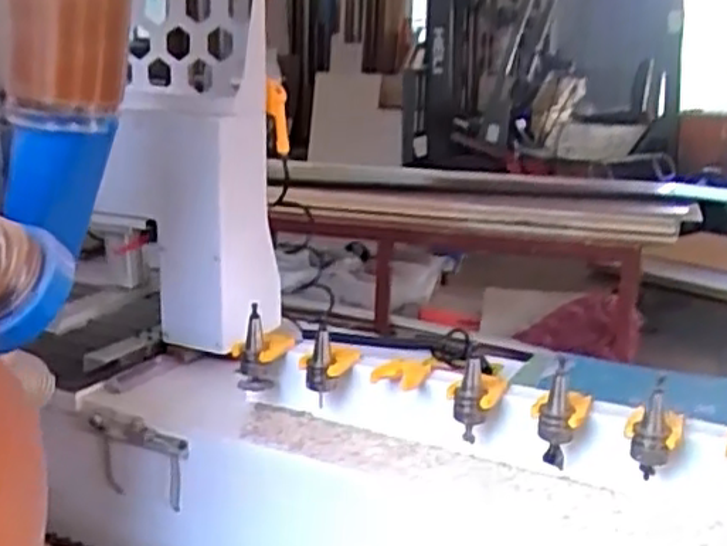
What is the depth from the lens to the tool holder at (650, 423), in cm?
112.3
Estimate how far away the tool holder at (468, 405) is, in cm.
122.4
